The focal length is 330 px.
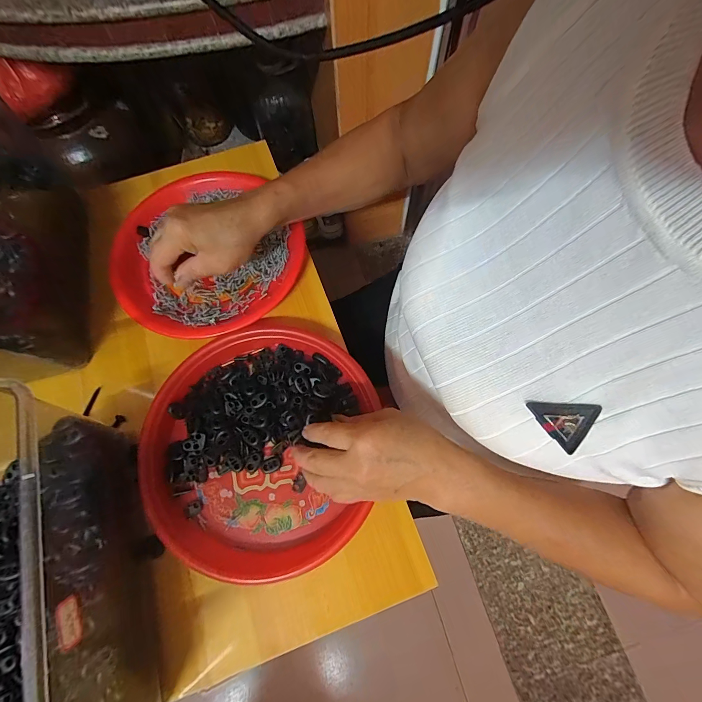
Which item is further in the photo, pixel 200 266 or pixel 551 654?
pixel 551 654

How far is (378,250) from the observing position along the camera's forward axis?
1.044 meters

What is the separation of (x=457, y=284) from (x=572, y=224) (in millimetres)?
79

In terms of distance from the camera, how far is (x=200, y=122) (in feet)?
3.382

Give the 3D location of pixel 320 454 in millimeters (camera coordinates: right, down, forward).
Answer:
(-26, 86, 272)

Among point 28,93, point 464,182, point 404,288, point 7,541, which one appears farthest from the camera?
point 28,93

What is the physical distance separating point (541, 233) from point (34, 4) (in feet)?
2.384

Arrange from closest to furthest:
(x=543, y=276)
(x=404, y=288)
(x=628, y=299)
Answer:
(x=628, y=299) → (x=543, y=276) → (x=404, y=288)

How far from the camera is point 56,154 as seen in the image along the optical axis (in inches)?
30.37

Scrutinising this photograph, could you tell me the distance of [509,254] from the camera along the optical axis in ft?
0.663

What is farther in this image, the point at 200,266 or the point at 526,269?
the point at 200,266

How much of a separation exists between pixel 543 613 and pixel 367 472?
0.800m

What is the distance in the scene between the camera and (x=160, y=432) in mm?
339

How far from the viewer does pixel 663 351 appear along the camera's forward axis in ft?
0.487

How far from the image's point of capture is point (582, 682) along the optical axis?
27.03 inches

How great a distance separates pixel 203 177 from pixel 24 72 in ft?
1.845

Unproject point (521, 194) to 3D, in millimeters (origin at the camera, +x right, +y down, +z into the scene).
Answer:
(98, -91, 189)

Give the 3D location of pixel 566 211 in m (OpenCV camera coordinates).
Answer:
(0.111, -0.071, 0.168)

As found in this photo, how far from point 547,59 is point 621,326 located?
14.4cm

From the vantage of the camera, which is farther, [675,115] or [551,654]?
[551,654]

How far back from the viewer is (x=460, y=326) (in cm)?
23.4

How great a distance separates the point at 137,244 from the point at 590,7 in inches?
18.20

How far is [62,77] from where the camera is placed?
26.45 inches
